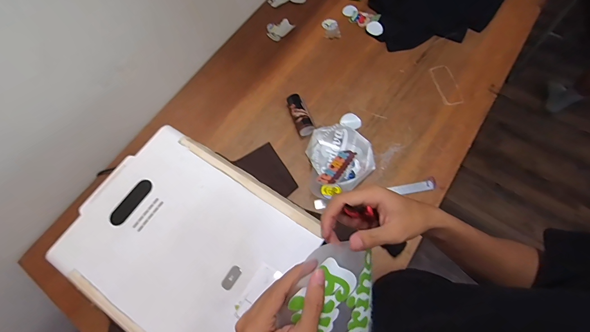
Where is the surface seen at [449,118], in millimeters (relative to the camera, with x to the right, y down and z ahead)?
(492, -150, 963)

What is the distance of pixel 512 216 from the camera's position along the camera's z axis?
157.8 centimetres

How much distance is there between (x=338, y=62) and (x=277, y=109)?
26.8 cm

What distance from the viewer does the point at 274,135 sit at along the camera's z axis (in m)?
0.955

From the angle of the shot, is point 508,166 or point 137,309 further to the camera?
point 508,166

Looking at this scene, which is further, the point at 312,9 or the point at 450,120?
the point at 312,9

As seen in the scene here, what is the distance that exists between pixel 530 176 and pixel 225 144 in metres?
1.722

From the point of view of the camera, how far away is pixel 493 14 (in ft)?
3.641

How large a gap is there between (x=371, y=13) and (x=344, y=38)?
0.154 m

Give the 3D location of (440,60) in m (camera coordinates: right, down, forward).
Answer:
(0.545, -0.395, 1.134)

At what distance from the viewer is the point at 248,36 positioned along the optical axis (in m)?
1.120

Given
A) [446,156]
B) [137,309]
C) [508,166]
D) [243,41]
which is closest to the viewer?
[137,309]

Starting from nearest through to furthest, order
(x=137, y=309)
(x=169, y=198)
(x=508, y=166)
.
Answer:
1. (x=137, y=309)
2. (x=169, y=198)
3. (x=508, y=166)

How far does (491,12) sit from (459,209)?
0.939 m

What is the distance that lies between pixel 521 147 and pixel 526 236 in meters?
0.531

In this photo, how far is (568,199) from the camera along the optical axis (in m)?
1.650

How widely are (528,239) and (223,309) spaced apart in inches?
63.47

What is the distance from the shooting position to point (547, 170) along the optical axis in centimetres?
170.5

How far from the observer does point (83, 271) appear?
65.0 centimetres

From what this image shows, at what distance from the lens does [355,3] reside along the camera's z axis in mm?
1144

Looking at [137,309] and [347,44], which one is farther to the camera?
[347,44]

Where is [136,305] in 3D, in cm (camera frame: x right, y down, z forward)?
(-32.6, 28.7, 62.3)

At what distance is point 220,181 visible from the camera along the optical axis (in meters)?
0.716
